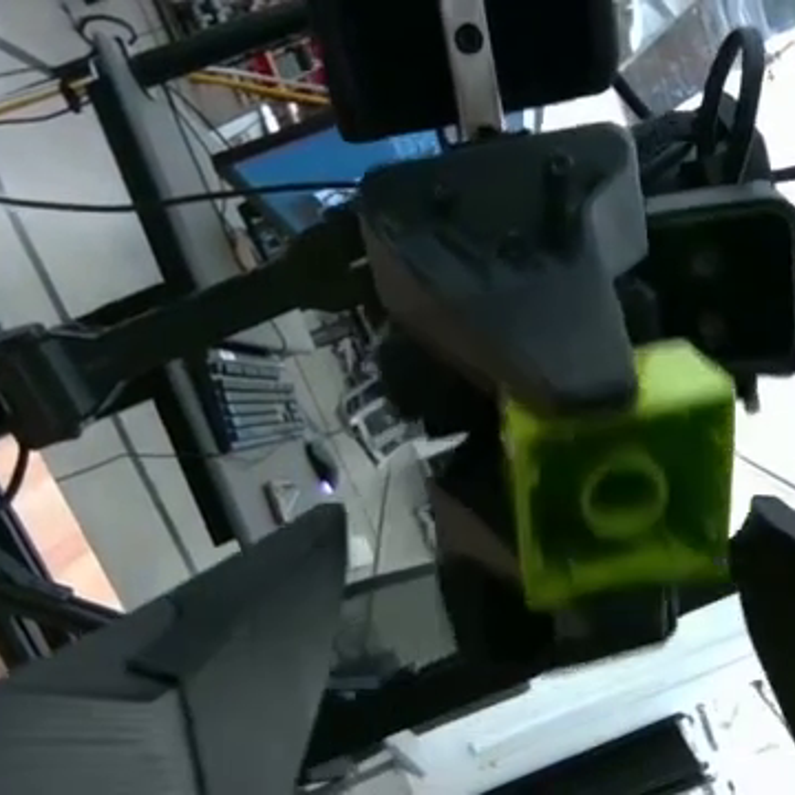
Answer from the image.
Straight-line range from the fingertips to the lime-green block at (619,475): 18 mm.
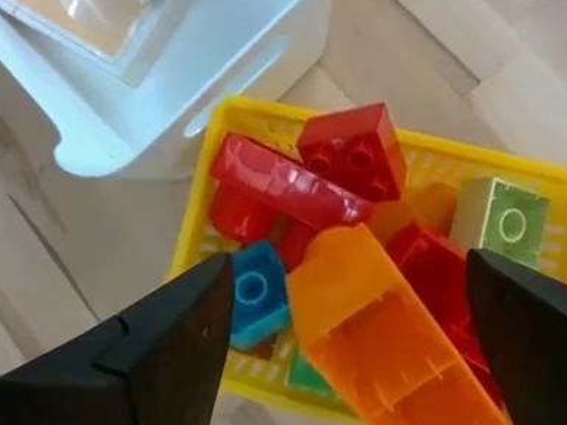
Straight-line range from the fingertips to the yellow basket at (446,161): 94 mm.
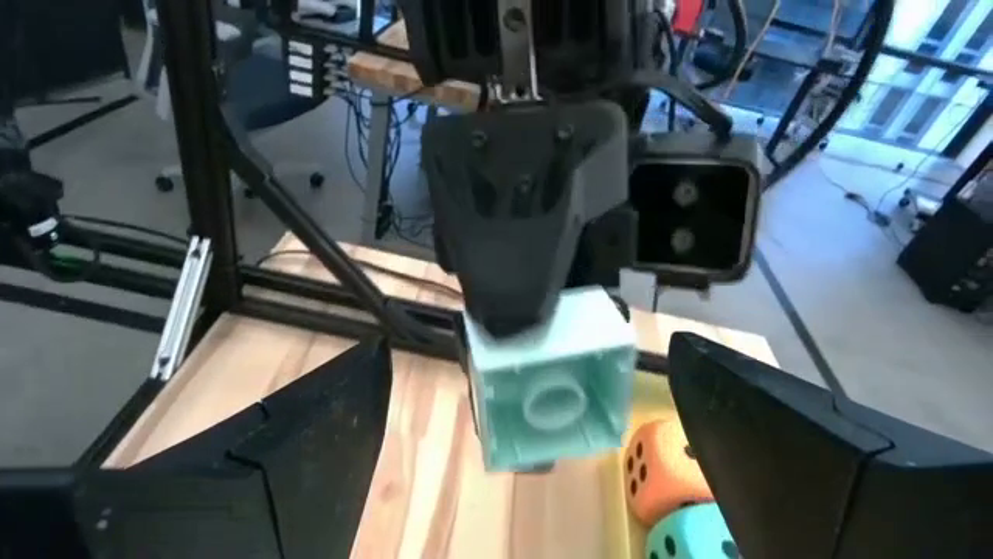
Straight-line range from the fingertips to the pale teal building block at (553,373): 12 mm.
